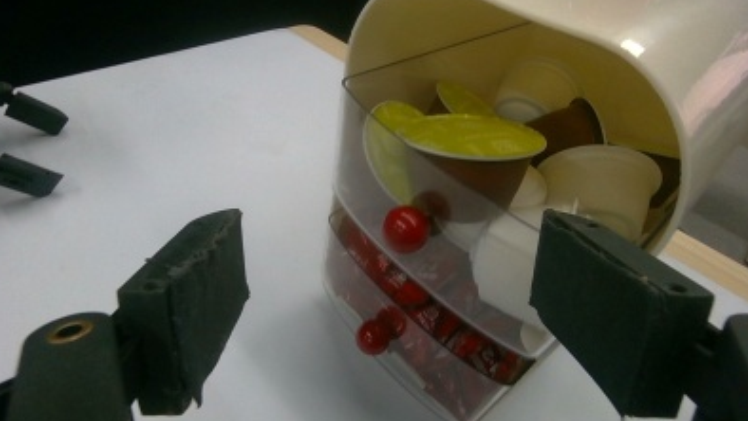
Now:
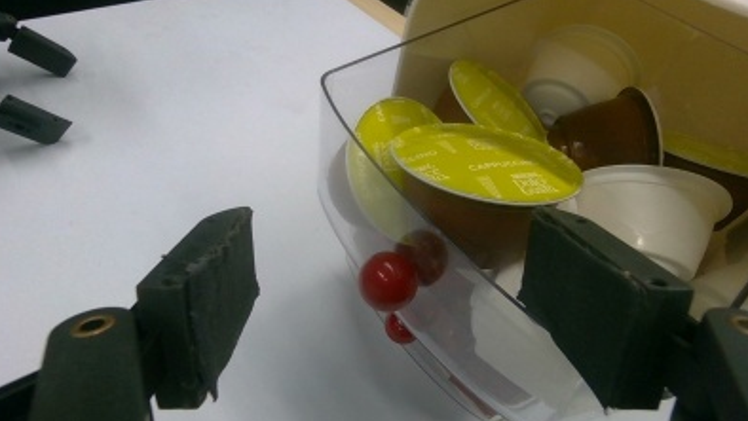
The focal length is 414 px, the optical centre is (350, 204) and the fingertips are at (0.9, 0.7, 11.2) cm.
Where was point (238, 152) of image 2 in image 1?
[220, 192]
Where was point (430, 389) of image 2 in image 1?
[405, 402]
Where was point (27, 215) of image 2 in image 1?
[20, 262]
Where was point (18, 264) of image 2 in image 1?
[10, 308]
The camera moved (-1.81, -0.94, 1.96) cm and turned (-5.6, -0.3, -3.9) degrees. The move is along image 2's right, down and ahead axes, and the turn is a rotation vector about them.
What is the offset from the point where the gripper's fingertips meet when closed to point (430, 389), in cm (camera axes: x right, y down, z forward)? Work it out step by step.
In image 1: (405, 402)
Lens distortion: small
Corrected for the turn = (405, 402) rotated by (5.6, 0.3, 3.9) degrees = (393, 358)
Disparity in x = 393 - 430 = -37 px
Pixels from centre = 393 - 350 = 43 px
Depth = (focal length * move right - pixels from centre * move ahead) / disparity = (414 * (-1.81) - 43 * 1.96) / (-37) = (-749.34 - 84.28) / (-37) = -833.62 / (-37) = 22.5 cm
Right of the camera: about 4.3 cm
Down from the camera: about 10.2 cm
From the fingertips = (right, down, depth) - fingertips = (4.3, 10.2, 22.5) - (0.9, 0.7, 11.2) = (3.4, 9.5, 11.3) cm
Would the fingertips close on that exact spot? no
